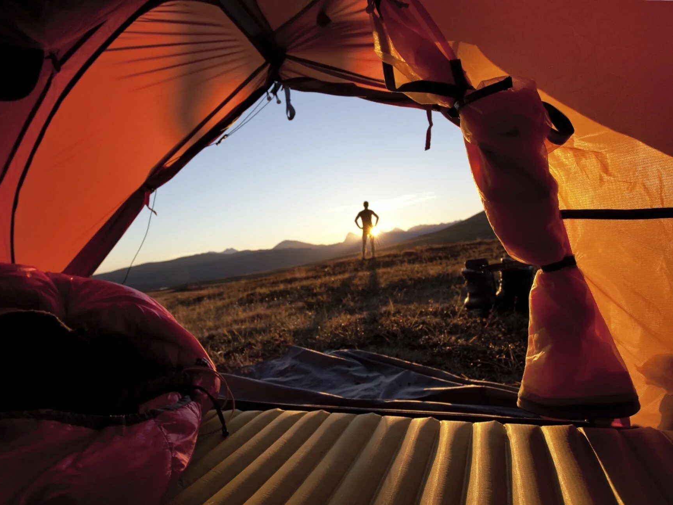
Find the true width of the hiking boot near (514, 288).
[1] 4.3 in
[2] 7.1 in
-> 1
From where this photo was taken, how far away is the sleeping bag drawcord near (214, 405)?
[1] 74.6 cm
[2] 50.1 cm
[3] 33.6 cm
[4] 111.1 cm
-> 4
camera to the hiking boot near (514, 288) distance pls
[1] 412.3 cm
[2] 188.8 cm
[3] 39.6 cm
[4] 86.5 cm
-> 2
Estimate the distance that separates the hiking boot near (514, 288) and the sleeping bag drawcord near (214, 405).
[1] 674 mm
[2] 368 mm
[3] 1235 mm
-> 3
